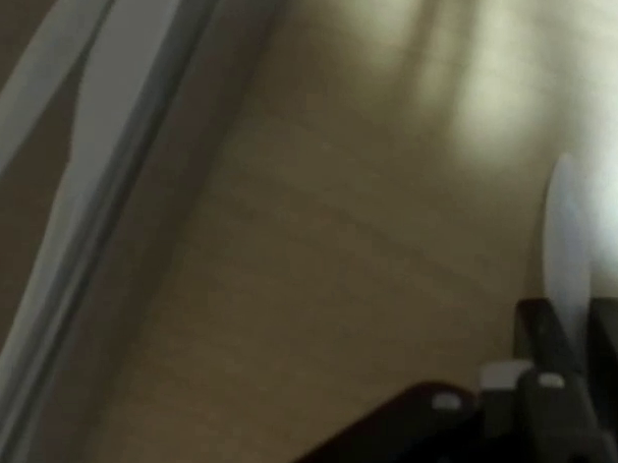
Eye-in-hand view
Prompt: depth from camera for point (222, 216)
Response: 7.6 inches

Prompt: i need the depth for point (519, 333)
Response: 6.0 inches

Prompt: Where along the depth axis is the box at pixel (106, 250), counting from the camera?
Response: 7.3 inches

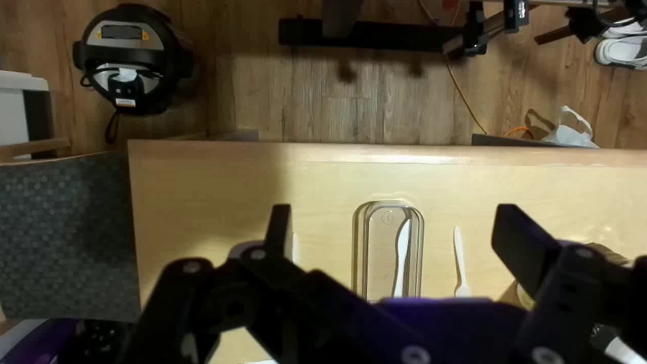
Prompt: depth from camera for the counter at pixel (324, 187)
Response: 22.2 inches

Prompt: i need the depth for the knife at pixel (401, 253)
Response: 22.7 inches

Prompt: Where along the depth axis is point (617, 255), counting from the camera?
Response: 23.1 inches

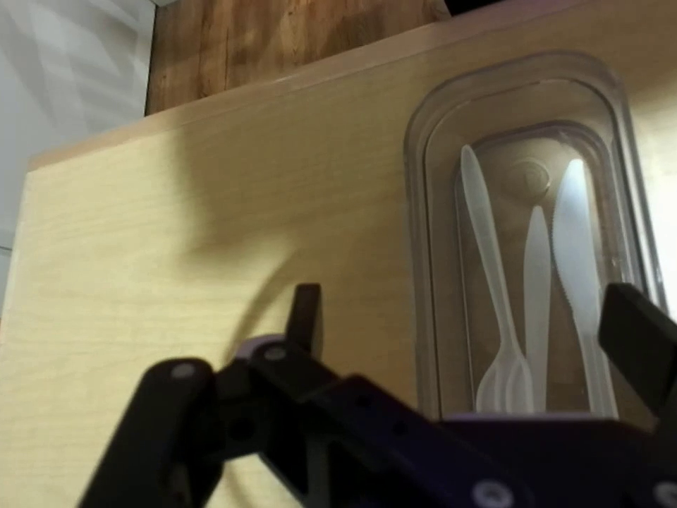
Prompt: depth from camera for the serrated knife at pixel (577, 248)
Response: 8.4 inches

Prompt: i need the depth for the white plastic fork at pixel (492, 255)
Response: 9.1 inches

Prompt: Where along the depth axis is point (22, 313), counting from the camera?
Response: 15.4 inches

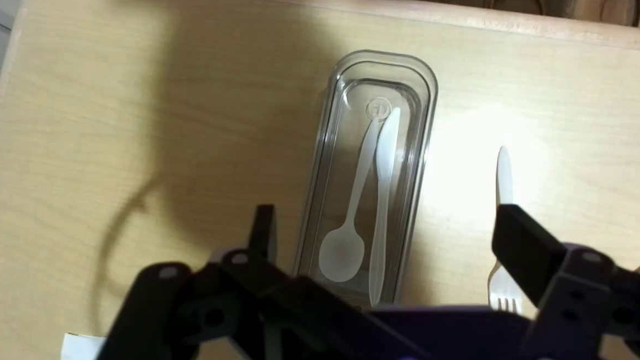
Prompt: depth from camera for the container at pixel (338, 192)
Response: 13.8 inches

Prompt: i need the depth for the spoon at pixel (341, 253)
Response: 13.3 inches

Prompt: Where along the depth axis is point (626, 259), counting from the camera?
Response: 12.7 inches

